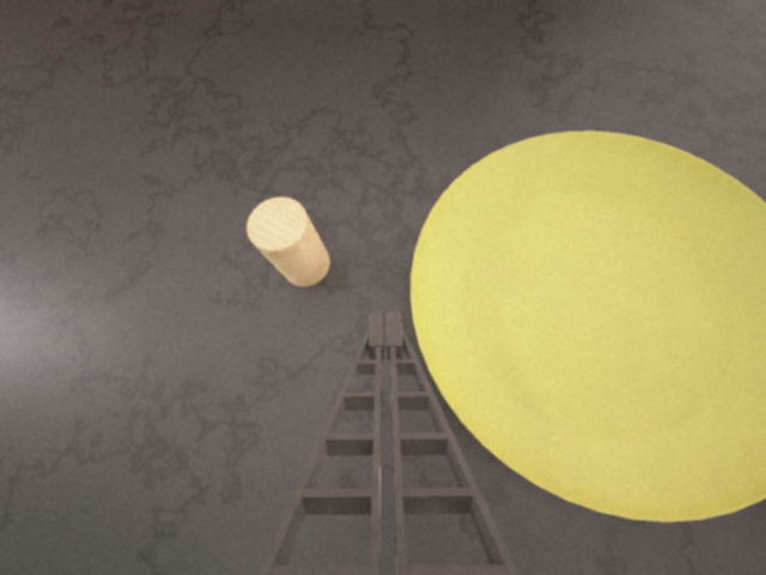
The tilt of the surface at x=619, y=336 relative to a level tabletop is 0°.
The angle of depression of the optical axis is 70°.
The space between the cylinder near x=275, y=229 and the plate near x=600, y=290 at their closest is 6.2 cm.
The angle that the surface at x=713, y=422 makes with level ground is 27°.
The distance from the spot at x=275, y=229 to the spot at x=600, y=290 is 21.1 cm.
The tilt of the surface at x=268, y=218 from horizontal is 0°.
